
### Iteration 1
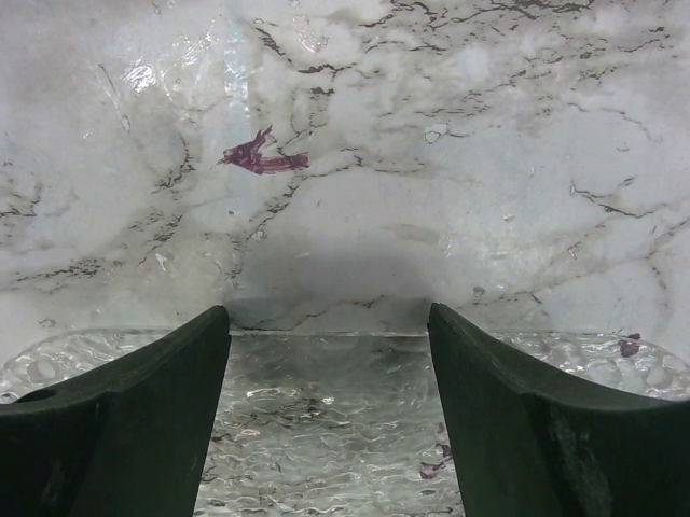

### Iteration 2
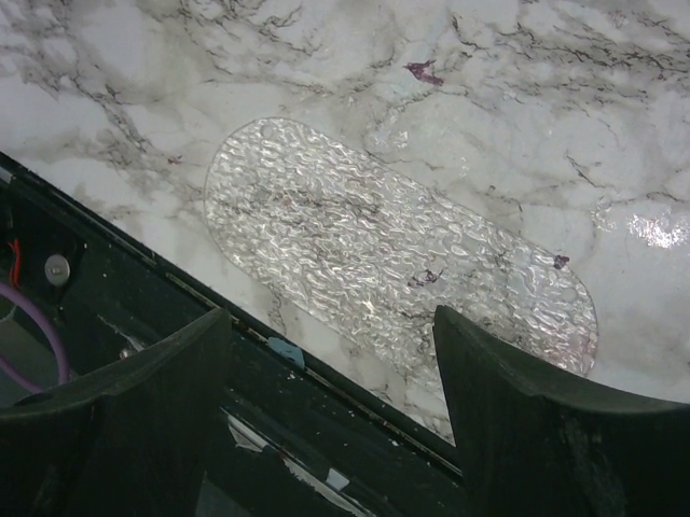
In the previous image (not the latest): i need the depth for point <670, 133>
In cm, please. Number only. 13.3
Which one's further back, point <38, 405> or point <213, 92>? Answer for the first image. point <213, 92>
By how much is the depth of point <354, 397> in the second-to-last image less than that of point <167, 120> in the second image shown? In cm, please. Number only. 17.5
